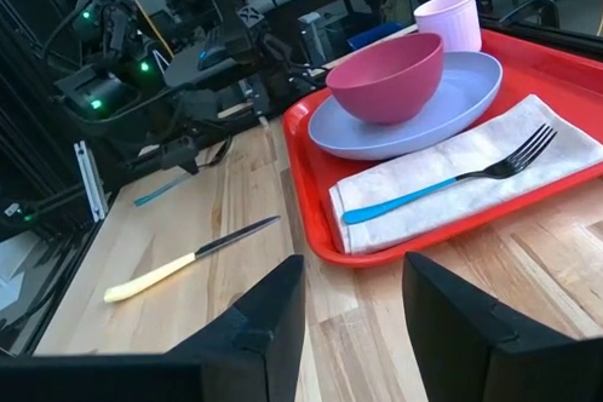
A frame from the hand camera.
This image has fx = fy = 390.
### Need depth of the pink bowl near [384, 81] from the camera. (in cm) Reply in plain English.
From the lens, the pink bowl near [384, 81] is about 42.5 cm away.

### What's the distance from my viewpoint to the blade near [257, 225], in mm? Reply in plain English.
The camera sees the blade near [257, 225] at a depth of 462 mm.

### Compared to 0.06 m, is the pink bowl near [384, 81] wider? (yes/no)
yes

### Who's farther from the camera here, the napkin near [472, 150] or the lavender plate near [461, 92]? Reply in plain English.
Seen from the camera, of the napkin near [472, 150] and the lavender plate near [461, 92] the further one is the lavender plate.

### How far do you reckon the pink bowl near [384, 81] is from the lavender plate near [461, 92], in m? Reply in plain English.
The pink bowl near [384, 81] and the lavender plate near [461, 92] sit about 0.133 m from each other.

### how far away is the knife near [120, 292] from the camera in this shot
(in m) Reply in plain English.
Looking through the camera, the knife near [120, 292] is about 0.439 m away.

